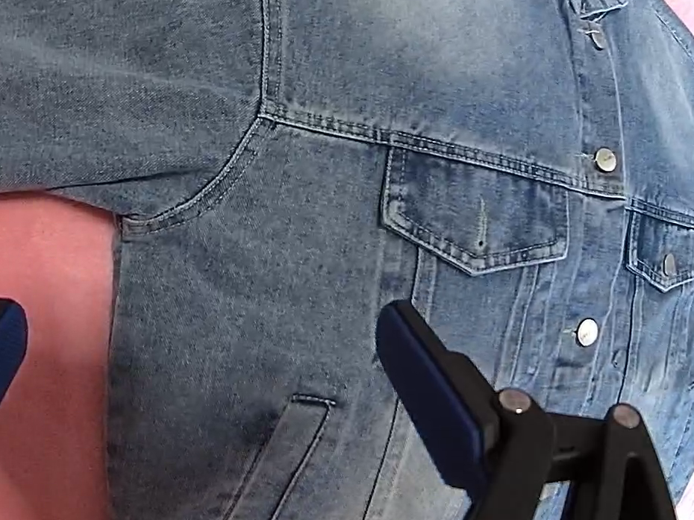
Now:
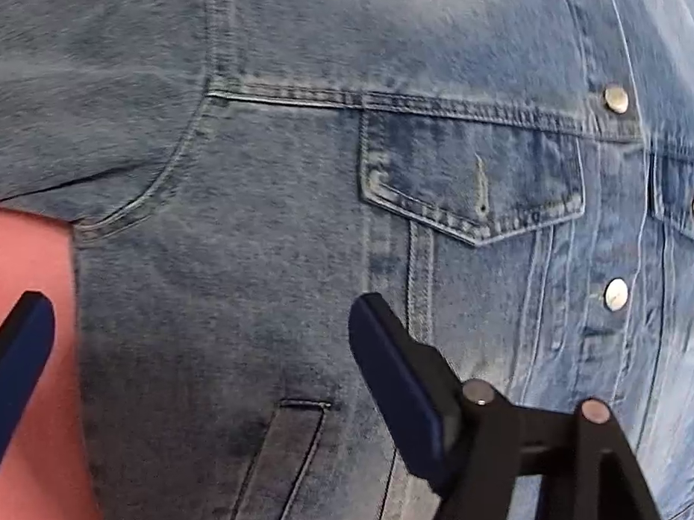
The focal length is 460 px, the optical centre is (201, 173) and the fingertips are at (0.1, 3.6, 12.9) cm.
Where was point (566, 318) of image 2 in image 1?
[541, 347]
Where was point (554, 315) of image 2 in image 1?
[531, 344]
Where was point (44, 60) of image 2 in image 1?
[104, 60]
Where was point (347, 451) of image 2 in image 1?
[344, 447]
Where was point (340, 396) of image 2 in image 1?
[344, 395]
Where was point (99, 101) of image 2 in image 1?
[159, 107]
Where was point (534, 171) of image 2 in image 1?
[527, 216]
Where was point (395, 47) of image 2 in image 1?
[422, 94]
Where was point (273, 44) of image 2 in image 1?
[317, 77]
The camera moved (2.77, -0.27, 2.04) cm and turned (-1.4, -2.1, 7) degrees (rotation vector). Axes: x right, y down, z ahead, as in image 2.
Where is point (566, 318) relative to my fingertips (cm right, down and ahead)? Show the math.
Same point in image 1: (541, 347)
Lens distortion: large, but it has little effect on this depth
Corrected for the turn = (541, 347) rotated by (1.4, 2.1, -7) degrees = (584, 295)
Disparity in y = 295 − 318 = -23 px
Pixels from centre = 295 − 173 = 122 px
Depth = (focal length × move down − pixels from centre × move ahead) / disparity = (460 × (-0.27) − 122 × 2.04) / (-23) = (-124.2 − 248.88) / (-23) = -373.08 / (-23) = 16.2 cm
Right of the camera ≈ 17.7 cm
Down from the camera ≈ 7.0 cm
Offset = (right, down, depth) − fingertips = (17.7, 7.0, 16.2) − (0.1, 3.6, 12.9) = (17.6, 3.4, 3.3) cm
Would the fingertips close on that exact spot? no
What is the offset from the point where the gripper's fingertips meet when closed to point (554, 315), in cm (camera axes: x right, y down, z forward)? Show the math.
Same point in image 1: (531, 344)
Lens distortion: large, but it has little effect on this depth
Corrected for the turn = (531, 344) rotated by (1.4, 2.1, -7) degrees = (573, 293)
Disparity in y = 293 − 315 = -22 px
Pixels from centre = 293 − 173 = 120 px
Depth = (focal length × move down − pixels from centre × move ahead) / disparity = (460 × (-0.27) − 120 × 2.04) / (-22) = (-124.2 − 244.8) / (-22) = -369 / (-22) = 16.8 cm
Right of the camera ≈ 17.3 cm
Down from the camera ≈ 7.0 cm
Offset = (right, down, depth) − fingertips = (17.3, 7.0, 16.8) − (0.1, 3.6, 12.9) = (17.2, 3.4, 3.9) cm
Would the fingertips close on that exact spot? no
